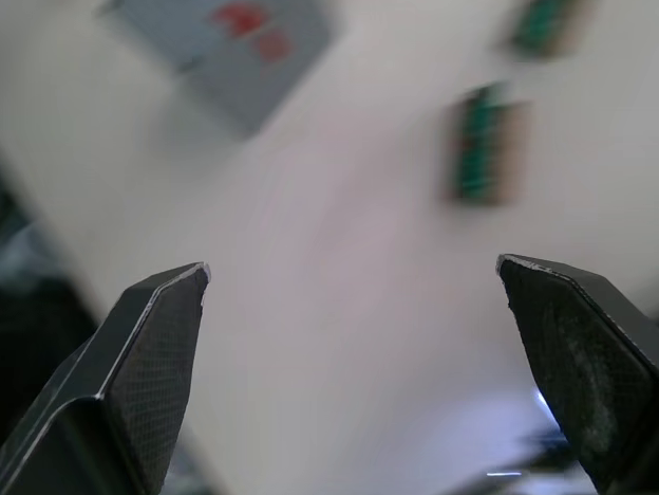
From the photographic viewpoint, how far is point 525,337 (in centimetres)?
8.9

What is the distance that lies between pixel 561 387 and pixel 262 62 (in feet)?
0.61

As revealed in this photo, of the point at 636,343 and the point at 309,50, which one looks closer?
the point at 636,343

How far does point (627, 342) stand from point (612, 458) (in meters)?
0.02

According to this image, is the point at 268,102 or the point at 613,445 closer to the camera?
the point at 613,445

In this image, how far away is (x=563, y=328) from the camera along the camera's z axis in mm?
76

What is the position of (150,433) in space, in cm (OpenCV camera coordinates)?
(-2.9, 3.0, 6.7)

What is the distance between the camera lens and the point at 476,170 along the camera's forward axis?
0.576 feet

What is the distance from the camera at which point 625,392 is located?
0.202 feet

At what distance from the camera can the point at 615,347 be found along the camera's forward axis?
6.4 centimetres

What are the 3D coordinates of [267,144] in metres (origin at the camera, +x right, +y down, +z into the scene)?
(-0.033, -0.054, 0.218)

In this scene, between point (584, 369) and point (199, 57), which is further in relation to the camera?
point (199, 57)

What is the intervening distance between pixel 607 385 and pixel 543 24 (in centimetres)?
17.4

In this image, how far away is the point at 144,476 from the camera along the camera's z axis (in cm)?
6.4

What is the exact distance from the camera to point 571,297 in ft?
0.24

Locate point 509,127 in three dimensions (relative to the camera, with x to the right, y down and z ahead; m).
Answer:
(0.077, -0.051, 0.176)

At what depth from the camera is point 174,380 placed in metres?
0.08

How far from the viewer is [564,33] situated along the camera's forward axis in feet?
0.58

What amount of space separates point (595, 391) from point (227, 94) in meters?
0.19

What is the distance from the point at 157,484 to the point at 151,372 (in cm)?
1.9
